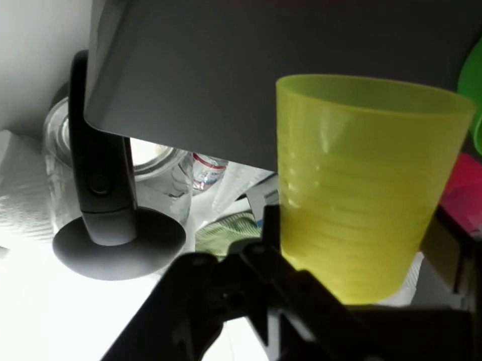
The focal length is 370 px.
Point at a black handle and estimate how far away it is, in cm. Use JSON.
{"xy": [103, 165], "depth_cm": 28.0}
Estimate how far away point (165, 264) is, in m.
0.375
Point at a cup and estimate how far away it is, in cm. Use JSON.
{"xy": [362, 191], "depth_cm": 11.9}
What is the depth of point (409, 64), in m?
0.230
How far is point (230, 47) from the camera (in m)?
0.191
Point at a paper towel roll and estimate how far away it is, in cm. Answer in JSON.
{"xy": [11, 180], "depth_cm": 37.7}
